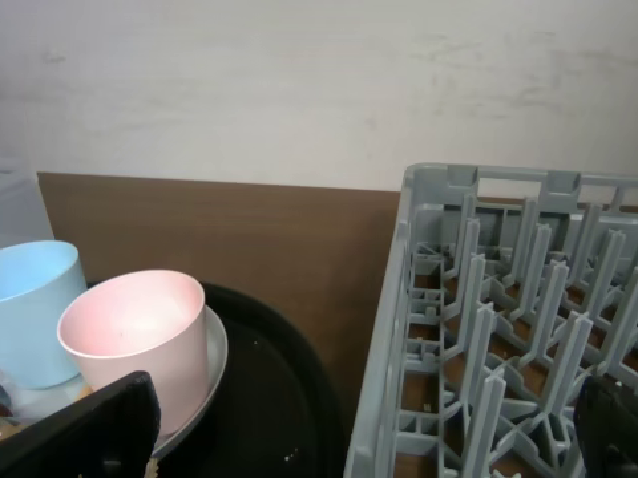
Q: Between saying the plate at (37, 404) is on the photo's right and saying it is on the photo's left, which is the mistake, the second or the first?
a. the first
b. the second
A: a
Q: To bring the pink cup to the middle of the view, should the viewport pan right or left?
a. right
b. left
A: b
